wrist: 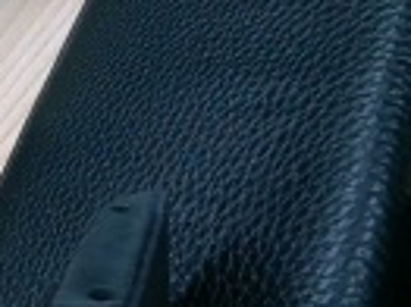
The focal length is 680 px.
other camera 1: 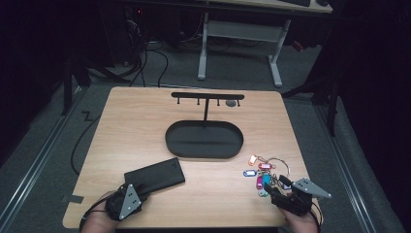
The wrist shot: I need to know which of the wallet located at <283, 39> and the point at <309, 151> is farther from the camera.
The wallet located at <283, 39>
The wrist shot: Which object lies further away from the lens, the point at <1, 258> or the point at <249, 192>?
The point at <1, 258>
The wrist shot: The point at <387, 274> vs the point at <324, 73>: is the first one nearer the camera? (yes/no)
Yes
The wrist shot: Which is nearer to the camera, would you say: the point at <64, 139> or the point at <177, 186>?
The point at <177, 186>
